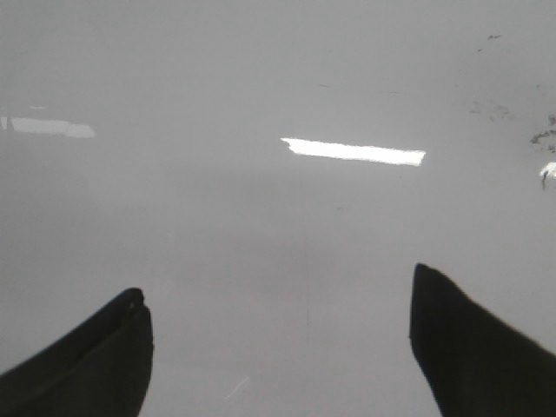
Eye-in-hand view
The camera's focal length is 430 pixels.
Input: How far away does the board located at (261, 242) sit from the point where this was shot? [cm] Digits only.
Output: 35.6
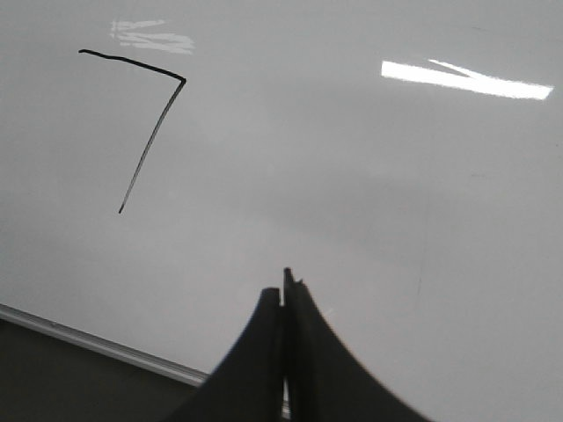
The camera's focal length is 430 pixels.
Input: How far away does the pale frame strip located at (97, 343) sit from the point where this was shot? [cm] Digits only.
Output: 42.7
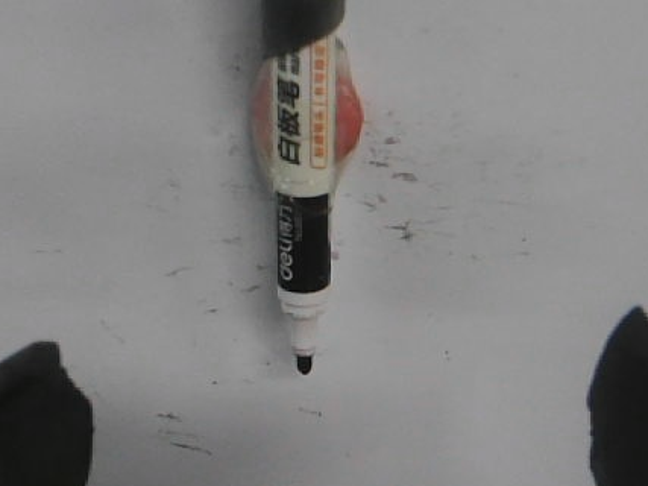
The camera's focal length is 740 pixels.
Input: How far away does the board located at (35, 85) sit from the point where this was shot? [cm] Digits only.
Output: 20.8
